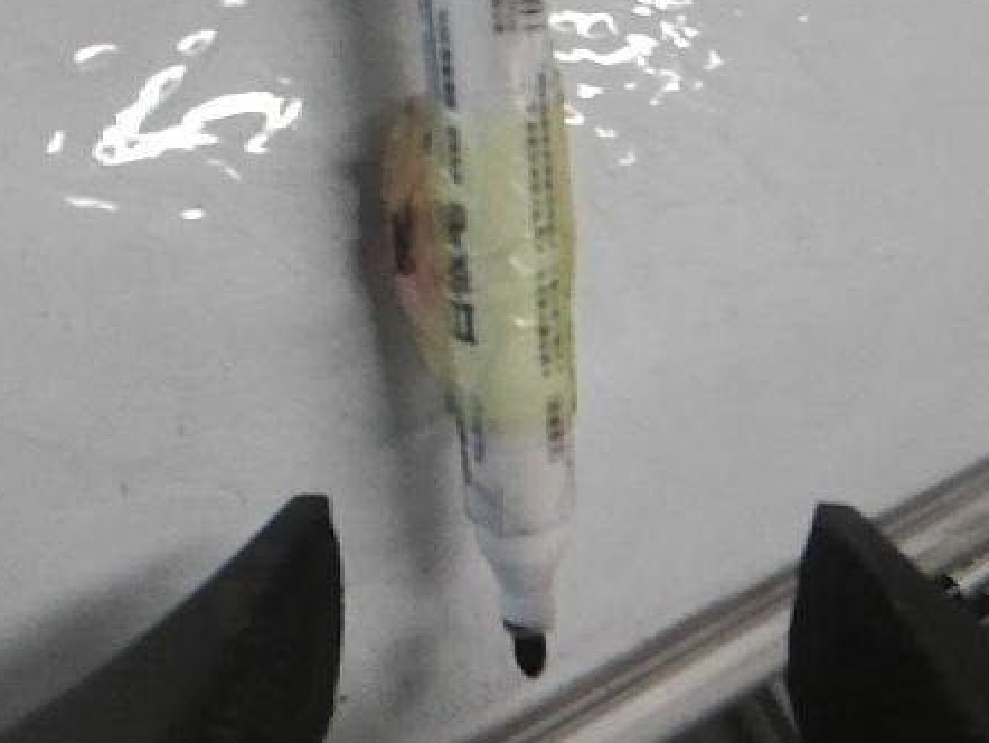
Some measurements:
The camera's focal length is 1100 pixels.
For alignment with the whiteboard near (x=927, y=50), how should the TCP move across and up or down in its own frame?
7.3 cm to the right, 3.4 cm up.
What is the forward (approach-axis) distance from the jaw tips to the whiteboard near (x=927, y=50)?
~12.8 cm.
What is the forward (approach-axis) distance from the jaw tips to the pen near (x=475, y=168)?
~3.0 cm.
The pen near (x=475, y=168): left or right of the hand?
Left.
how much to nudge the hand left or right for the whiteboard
7.3 cm to the right.
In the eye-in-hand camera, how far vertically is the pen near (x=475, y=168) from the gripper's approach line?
3.6 cm up.
